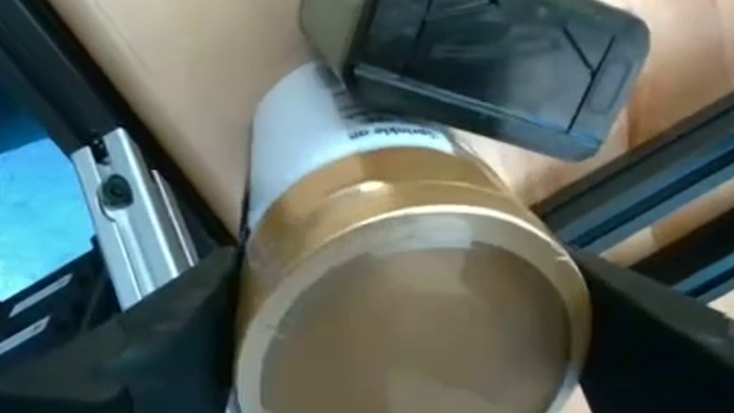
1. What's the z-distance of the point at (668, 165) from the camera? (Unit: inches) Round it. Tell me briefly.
Along the camera's viewing axis, the point at (668, 165) is 8 inches out.
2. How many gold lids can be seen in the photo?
Just one
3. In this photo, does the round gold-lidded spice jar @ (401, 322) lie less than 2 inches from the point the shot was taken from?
no
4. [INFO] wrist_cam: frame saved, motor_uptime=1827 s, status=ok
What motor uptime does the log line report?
1827 s
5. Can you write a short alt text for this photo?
A gold-lidded container with a white label sits between dark gripper fingers, next to a black plastic object.
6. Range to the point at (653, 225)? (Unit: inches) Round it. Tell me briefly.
Seen from the camera, the point at (653, 225) lies at a depth of 9 inches.
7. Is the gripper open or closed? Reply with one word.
Open
